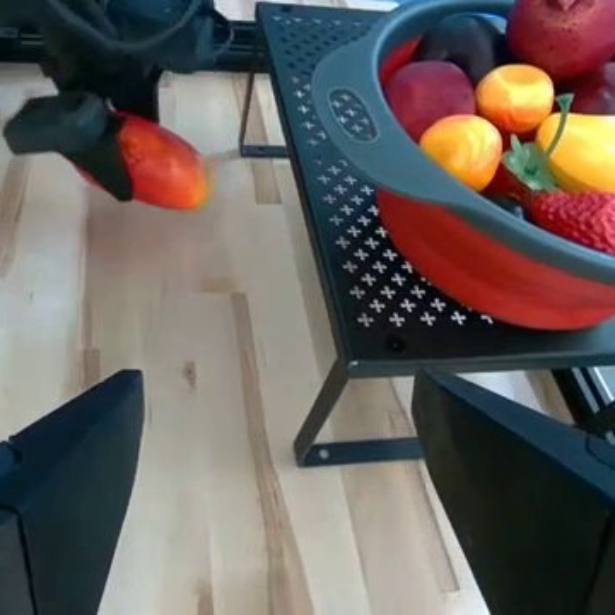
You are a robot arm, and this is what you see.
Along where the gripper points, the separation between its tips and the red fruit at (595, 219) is 9 cm.
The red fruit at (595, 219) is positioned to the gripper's right.
